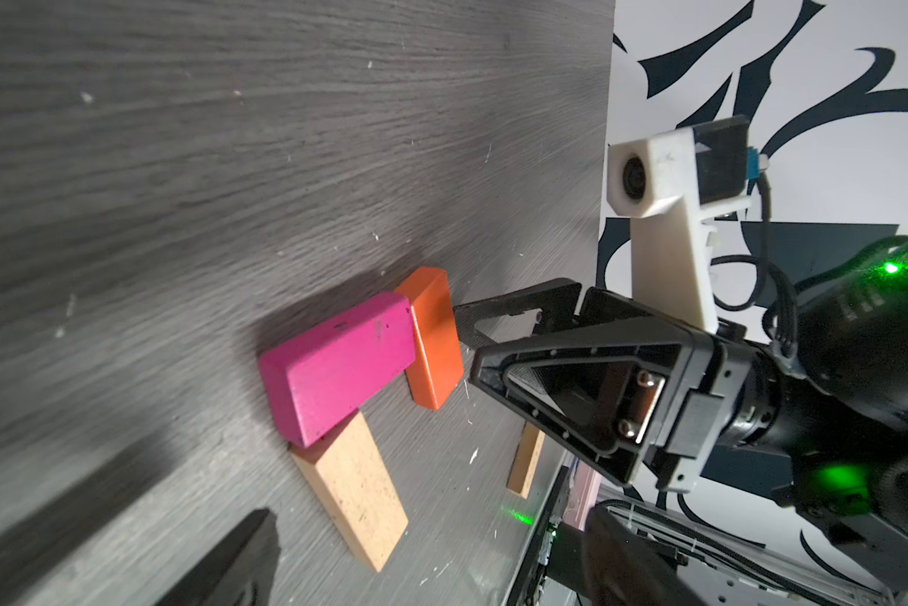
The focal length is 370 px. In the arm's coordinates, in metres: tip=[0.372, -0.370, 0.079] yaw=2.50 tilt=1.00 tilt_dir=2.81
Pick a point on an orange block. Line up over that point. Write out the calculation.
Orange block: pixel (435, 373)
Spot straight below the gripper: (282, 459)
Offset right in the picture ≈ 0.072 m
Offset up in the picture ≈ 0.011 m
Picture right, in the arm's axes = (cos(yaw), sin(yaw)) = (cos(2.50), sin(2.50)) = (-0.801, 0.598)
Picture up, in the arm's axes = (-sin(yaw), cos(yaw)) = (-0.598, -0.801)
Move = offset right · picture right + offset up · picture up = 0.072 · (-0.801, 0.598) + 0.011 · (-0.598, -0.801) = (-0.064, 0.034) m
New position = tip + move = (0.372, -0.370) + (-0.064, 0.034) = (0.308, -0.336) m
Distance to move = √((-0.064)² + 0.034²) = 0.072 m
Lined up to begin with (within 0.02 m)? 0.072 ≥ 0.02, so no
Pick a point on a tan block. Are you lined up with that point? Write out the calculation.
Tan block: pixel (342, 466)
Spot straight below the gripper: (282, 459)
Offset right in the picture ≈ 0.017 m
Offset up in the picture ≈ -0.007 m
Picture right, in the arm's axes = (cos(yaw), sin(yaw)) = (cos(2.50), sin(2.50)) = (-0.801, 0.598)
Picture up, in the arm's axes = (-sin(yaw), cos(yaw)) = (-0.598, -0.801)
Move = offset right · picture right + offset up · picture up = 0.017 · (-0.801, 0.598) + (-0.007) · (-0.598, -0.801) = (-0.009, 0.016) m
New position = tip + move = (0.372, -0.370) + (-0.009, 0.016) = (0.363, -0.354) m
Distance to move = √((-0.009)² + 0.016²) = 0.018 m
Lined up (within 0.02 m)? 0.018 < 0.02, so yes
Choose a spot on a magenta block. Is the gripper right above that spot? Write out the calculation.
Magenta block: pixel (323, 371)
Spot straight below the gripper: (282, 459)
Offset right in the picture ≈ 0.008 m
Offset up in the picture ≈ 0.030 m
Picture right, in the arm's axes = (cos(yaw), sin(yaw)) = (cos(2.50), sin(2.50)) = (-0.801, 0.598)
Picture up, in the arm's axes = (-sin(yaw), cos(yaw)) = (-0.598, -0.801)
Move = offset right · picture right + offset up · picture up = 0.008 · (-0.801, 0.598) + 0.030 · (-0.598, -0.801) = (-0.024, -0.019) m
New position = tip + move = (0.372, -0.370) + (-0.024, -0.019) = (0.348, -0.389) m
Distance to move = √((-0.024)² + (-0.019)²) = 0.031 m
Lined up (within 0.02 m)? 0.031 ≥ 0.02, so no
